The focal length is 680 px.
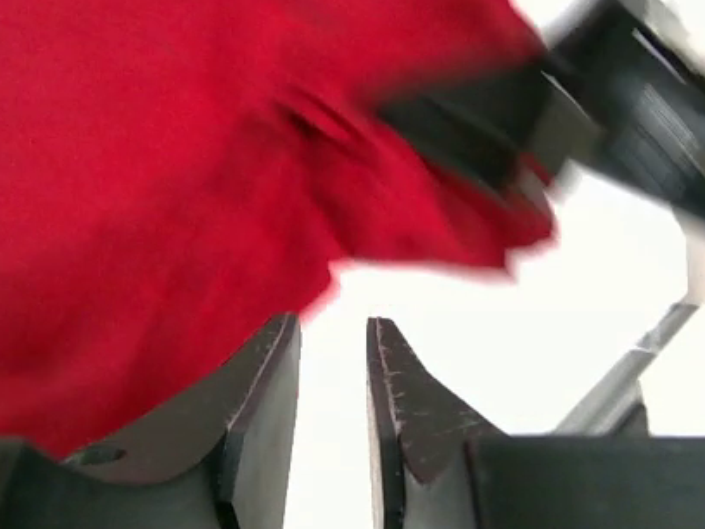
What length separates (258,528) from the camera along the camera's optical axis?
3.68 inches

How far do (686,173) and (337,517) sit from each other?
0.720ft

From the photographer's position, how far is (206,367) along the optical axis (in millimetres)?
257

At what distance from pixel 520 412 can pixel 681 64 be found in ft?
0.829

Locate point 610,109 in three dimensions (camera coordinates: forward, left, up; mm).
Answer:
(274, -105, 63)

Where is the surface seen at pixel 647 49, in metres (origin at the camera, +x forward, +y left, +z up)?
(0.268, -0.118, 0.086)

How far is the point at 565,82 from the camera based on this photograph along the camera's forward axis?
0.930 feet

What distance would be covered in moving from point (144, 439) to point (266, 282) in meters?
0.197

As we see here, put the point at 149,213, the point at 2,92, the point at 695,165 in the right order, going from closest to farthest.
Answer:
the point at 2,92 → the point at 149,213 → the point at 695,165

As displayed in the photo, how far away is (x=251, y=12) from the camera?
0.274 m

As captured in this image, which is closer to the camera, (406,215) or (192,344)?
(192,344)

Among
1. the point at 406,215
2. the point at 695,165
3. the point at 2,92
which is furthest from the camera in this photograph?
the point at 406,215

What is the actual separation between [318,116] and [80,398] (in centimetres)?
15.0

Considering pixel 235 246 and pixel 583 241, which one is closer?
pixel 235 246

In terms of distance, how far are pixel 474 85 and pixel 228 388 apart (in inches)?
9.15

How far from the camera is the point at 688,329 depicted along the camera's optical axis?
2.262ft

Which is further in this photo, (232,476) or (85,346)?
(85,346)

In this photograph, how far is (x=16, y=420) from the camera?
209 millimetres

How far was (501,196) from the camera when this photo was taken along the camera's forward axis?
29.6cm

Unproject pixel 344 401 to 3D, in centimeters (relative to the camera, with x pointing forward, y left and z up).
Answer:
(32.1, 0.4, -6.5)

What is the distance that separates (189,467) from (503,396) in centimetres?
38.6

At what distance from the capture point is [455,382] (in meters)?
0.391

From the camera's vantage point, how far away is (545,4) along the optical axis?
1.489ft
